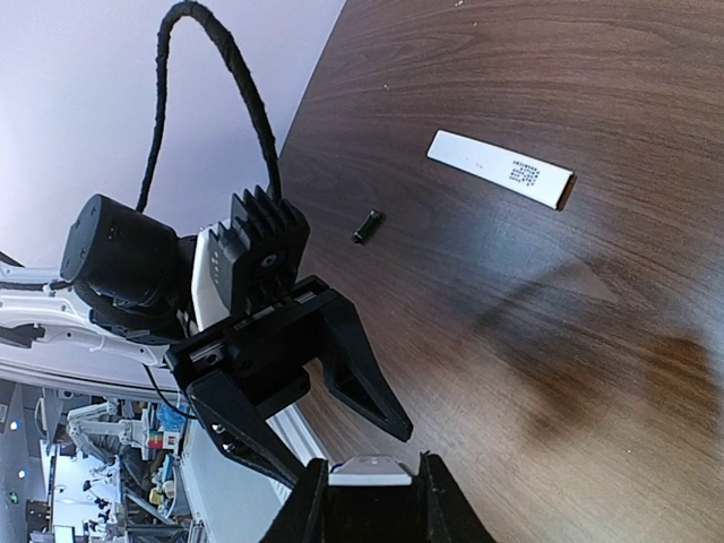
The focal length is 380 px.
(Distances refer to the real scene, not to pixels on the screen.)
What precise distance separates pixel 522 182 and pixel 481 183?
0.043 m

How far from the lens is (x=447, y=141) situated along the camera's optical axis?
336 millimetres

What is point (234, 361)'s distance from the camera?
0.176 m

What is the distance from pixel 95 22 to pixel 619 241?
2.613 feet

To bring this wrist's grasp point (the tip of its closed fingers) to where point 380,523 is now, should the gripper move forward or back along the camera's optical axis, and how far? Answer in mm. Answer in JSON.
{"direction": "back", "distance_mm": 28}

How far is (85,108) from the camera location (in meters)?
0.505

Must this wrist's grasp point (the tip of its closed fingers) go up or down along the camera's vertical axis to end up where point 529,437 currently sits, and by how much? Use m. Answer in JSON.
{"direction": "down", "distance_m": 0.056}

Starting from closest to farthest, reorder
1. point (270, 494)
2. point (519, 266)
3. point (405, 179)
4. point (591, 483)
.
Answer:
1. point (591, 483)
2. point (519, 266)
3. point (405, 179)
4. point (270, 494)

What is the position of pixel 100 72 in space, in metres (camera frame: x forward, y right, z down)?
(0.496, -0.468, -0.343)

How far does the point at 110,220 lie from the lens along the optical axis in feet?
0.583

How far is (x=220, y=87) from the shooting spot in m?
0.614

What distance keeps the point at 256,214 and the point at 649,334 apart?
21.3 cm

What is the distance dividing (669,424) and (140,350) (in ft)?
1.876

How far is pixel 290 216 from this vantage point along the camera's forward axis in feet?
0.460

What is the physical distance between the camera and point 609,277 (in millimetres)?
203

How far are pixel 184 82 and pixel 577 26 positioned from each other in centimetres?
62.1

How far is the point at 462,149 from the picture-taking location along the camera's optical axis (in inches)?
12.53

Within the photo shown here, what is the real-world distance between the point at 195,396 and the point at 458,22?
42.7 cm

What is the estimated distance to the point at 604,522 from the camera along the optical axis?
0.164 m

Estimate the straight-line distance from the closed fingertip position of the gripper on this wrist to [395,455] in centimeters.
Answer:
24.7

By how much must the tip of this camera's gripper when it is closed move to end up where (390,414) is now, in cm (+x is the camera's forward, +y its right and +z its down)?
(8.8, 1.0, 1.7)

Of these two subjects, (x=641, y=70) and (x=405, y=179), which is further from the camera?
(x=405, y=179)

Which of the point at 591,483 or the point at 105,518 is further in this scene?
the point at 105,518

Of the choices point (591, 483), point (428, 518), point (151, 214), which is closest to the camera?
point (428, 518)

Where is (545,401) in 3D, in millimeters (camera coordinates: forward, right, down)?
(219, 115, 85)

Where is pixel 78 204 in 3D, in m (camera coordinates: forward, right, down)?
(0.556, -0.527, -0.119)

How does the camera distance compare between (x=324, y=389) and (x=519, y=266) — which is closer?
(x=519, y=266)
